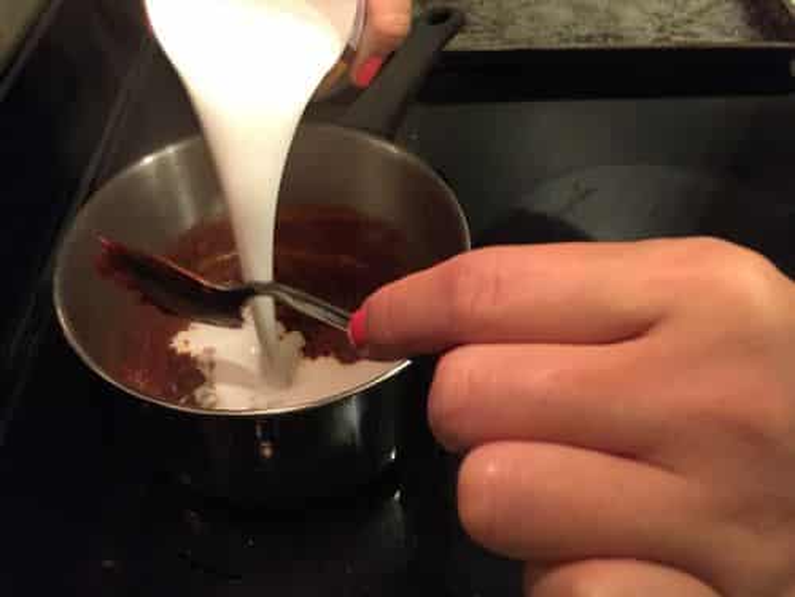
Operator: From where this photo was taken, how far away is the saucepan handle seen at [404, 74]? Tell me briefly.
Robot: The z-distance from the camera to the saucepan handle seen at [404, 74] is 52.4 cm.
